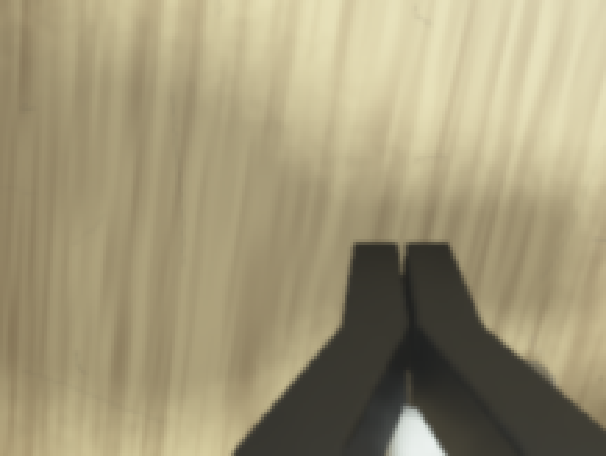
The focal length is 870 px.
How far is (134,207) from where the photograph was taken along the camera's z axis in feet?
0.50

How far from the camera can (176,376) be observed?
0.17m

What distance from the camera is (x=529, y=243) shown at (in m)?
0.15

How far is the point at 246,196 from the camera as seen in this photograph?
0.15 m

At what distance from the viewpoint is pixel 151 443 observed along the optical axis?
0.17 m

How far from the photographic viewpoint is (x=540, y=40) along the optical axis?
0.13 meters

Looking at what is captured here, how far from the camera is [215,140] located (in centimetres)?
14.5

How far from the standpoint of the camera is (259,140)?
145 mm
